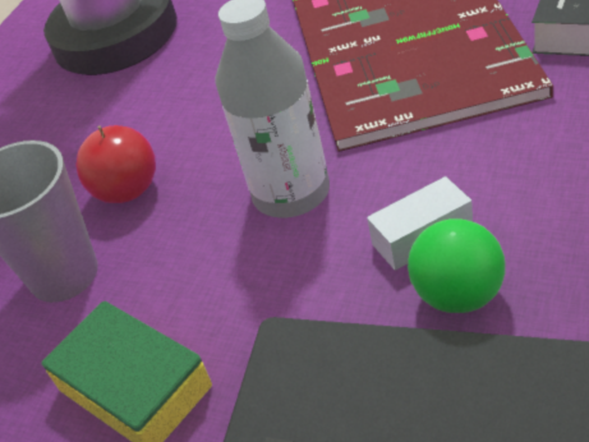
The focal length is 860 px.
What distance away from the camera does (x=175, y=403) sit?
0.507 meters

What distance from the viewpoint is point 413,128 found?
2.177 feet

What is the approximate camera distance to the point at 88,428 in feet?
1.736

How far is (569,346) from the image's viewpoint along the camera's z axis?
1.623ft

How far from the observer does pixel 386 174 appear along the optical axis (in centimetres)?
63.8

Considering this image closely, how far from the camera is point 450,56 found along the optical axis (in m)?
0.702

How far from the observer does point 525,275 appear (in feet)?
1.805

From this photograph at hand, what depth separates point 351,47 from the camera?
0.738 m
